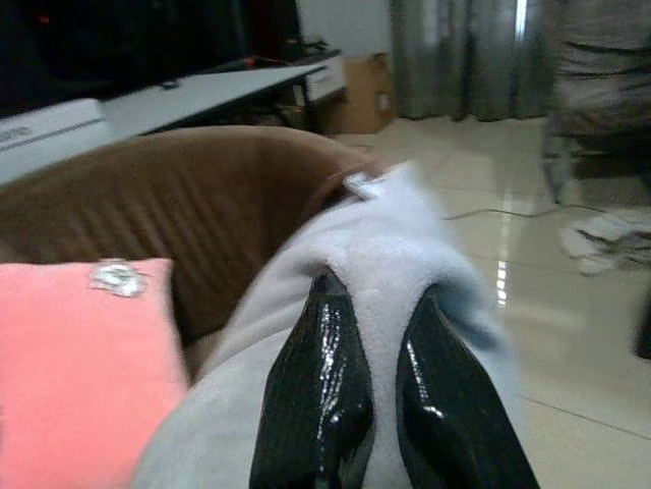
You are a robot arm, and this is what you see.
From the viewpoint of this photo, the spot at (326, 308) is 7 cm away.
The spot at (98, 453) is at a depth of 44 cm.
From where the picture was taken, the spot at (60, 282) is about 56 cm away.
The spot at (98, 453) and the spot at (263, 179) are 47 cm apart.
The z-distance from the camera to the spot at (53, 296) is 55 cm.
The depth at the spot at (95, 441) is 45 cm.
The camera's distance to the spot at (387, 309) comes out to 7 cm.
